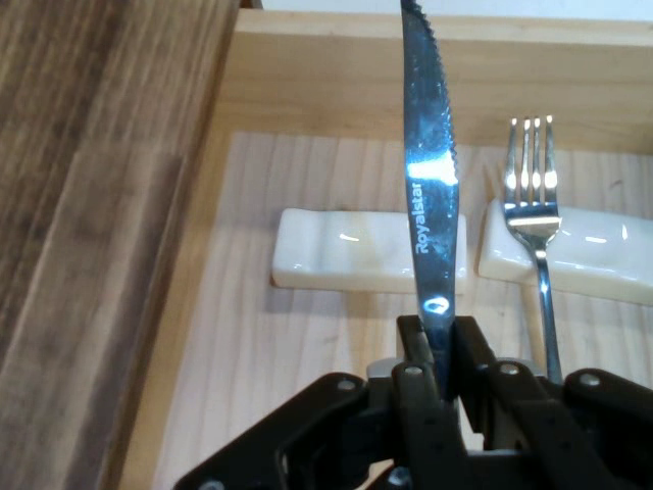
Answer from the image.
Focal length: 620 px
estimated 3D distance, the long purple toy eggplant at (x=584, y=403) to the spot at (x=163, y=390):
Long purple toy eggplant not visible
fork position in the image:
(x=532, y=218)
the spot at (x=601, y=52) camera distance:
0.30 meters
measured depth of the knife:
0.17 meters
